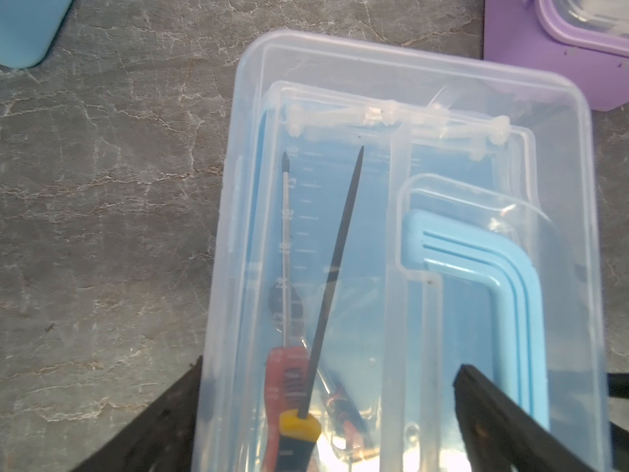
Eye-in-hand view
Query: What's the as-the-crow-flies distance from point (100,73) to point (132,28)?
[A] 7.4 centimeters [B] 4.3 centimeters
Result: [B]
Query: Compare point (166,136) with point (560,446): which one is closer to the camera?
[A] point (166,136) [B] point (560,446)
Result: [B]
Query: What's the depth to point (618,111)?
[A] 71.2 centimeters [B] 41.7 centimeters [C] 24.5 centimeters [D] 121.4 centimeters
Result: [C]
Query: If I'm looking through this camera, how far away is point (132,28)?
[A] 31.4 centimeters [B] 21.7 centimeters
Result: [B]
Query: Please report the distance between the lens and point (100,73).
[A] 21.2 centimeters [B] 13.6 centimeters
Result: [A]
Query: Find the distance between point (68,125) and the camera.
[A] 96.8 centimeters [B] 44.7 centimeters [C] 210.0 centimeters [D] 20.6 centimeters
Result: [D]
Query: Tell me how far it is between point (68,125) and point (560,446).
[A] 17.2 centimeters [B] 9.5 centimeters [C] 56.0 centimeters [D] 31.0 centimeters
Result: [D]
